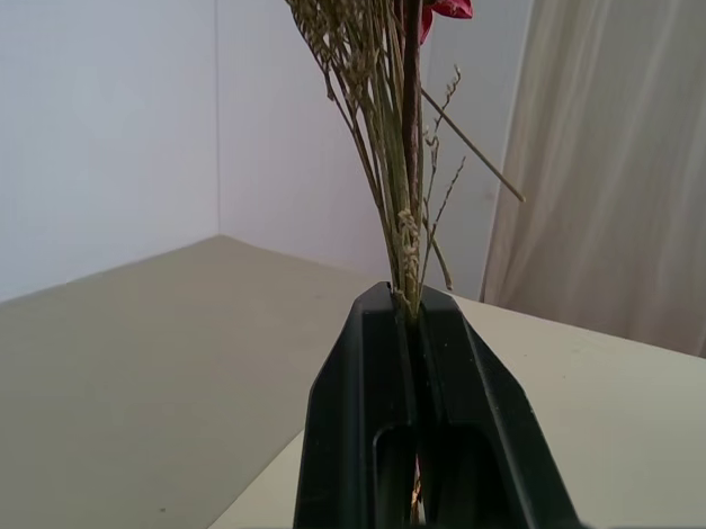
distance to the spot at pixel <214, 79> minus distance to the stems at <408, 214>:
635 mm
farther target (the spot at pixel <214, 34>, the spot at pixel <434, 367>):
The spot at pixel <214, 34>
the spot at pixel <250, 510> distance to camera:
280 mm
